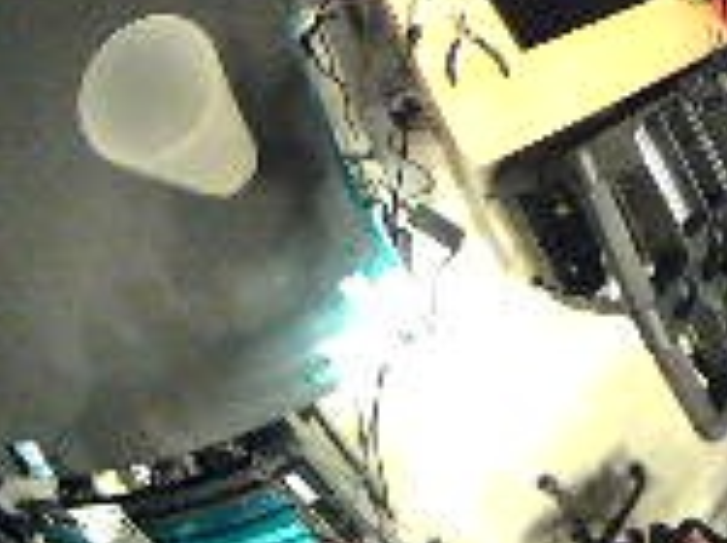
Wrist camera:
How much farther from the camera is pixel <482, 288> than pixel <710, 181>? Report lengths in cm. Pixel <482, 288> sits 88.4 cm further back.
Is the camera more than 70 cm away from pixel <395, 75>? Yes.
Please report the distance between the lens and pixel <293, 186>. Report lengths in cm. Maybe 36.1 cm.
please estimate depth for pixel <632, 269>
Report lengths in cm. Maybe 31.9 cm.
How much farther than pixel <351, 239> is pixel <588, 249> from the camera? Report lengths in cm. The gap is 63.4 cm.
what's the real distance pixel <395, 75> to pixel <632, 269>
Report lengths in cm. roughly 101.9 cm
